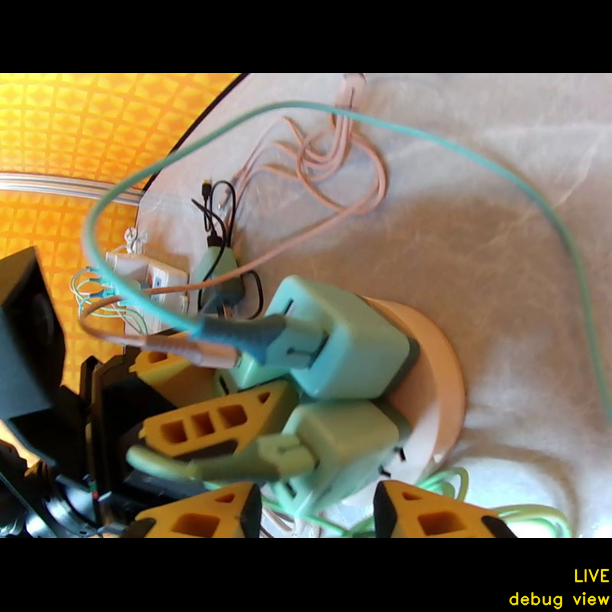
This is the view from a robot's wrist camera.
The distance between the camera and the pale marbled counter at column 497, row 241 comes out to 12.3 cm.
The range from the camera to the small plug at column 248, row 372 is 12.0 cm.
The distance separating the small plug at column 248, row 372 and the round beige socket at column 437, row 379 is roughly 7.1 cm.
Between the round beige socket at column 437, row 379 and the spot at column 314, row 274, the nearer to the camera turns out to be the round beige socket at column 437, row 379.
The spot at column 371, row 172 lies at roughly 17.5 cm from the camera.
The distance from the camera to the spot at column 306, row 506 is 9.5 cm.
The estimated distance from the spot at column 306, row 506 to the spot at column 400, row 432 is 4.4 cm.
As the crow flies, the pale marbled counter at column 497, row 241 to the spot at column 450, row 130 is 6.9 cm.
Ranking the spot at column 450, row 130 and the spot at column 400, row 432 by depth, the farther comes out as the spot at column 450, row 130.
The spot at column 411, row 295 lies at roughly 15.5 cm from the camera.
